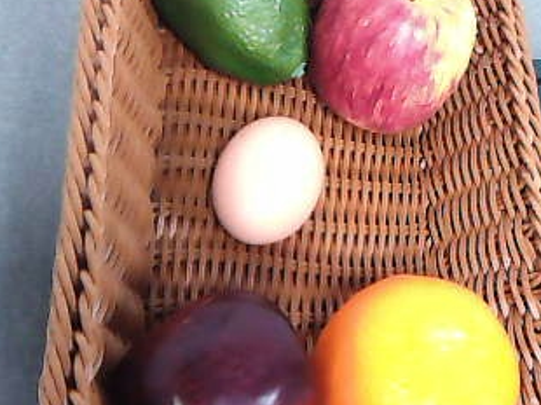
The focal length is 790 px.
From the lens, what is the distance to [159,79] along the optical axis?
1.184 ft

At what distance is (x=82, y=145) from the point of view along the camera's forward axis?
0.924 feet

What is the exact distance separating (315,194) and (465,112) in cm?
10.0

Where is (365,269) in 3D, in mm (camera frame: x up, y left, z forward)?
(-30, -43, 352)

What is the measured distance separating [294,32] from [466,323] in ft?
0.483

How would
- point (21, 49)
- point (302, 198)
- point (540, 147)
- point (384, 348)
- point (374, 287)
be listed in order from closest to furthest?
point (384, 348) < point (374, 287) < point (302, 198) < point (540, 147) < point (21, 49)

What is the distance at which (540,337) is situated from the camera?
0.308m

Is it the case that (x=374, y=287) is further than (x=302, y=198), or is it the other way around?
(x=302, y=198)

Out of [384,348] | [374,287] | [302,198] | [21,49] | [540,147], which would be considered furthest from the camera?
[21,49]

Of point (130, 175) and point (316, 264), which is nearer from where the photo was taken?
point (130, 175)

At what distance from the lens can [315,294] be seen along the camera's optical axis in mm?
340

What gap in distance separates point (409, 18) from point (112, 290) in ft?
0.527

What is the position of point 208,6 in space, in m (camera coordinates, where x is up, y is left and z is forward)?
(0.081, 0.025, 0.339)

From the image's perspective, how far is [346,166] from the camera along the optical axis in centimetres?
37.4

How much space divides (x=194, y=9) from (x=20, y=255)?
0.123 metres

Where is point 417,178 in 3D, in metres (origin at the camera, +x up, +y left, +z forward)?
(0.012, -0.072, 0.384)

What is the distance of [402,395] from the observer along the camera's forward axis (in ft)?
0.876

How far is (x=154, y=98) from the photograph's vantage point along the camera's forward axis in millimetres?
353

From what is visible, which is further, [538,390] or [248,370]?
[538,390]

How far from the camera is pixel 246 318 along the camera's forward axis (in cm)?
26.3

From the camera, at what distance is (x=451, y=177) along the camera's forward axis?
0.370m

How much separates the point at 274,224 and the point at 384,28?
0.304 ft

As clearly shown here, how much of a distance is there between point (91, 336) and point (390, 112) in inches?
6.52
